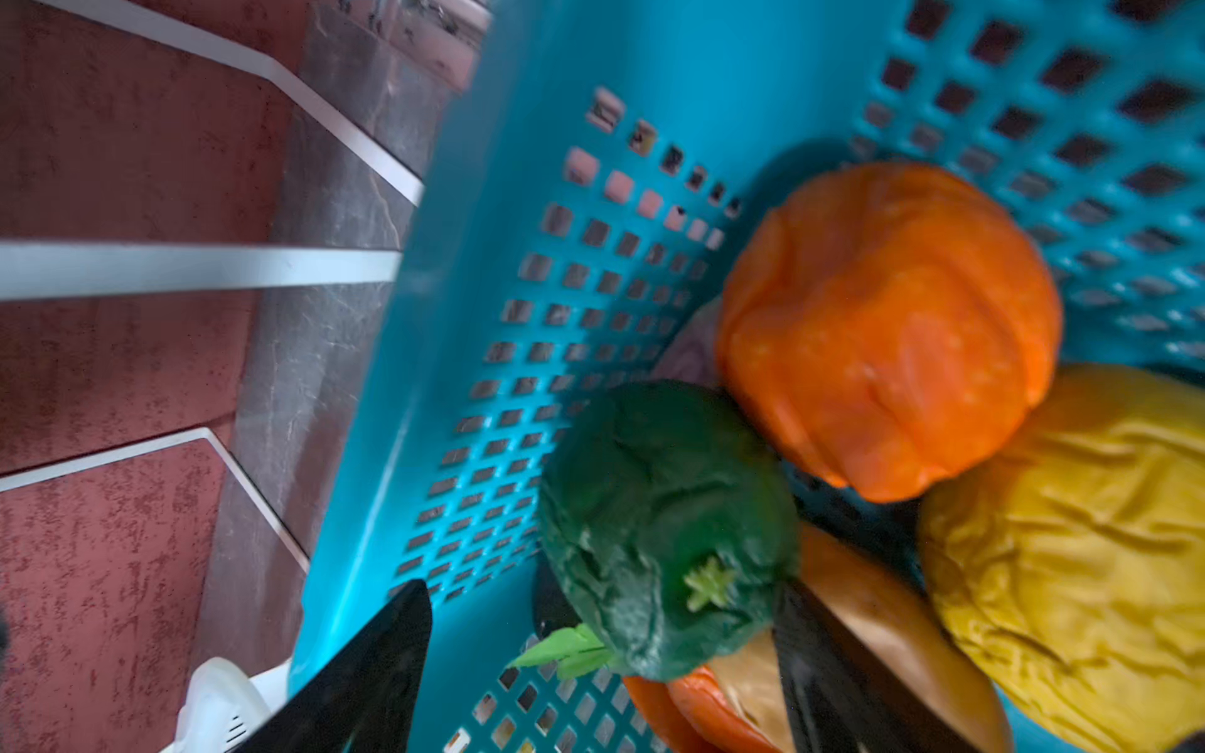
**what is distance of the dark green round vegetable to the camera**
8.6cm.

**For a two-finger grasp, how wide is the dark green round vegetable?**
5.5cm.

